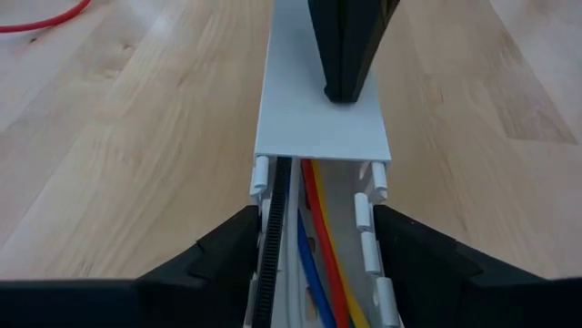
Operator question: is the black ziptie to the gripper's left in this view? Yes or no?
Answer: yes
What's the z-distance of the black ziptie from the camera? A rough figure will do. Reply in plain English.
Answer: The distance from the camera to the black ziptie is 4 inches.
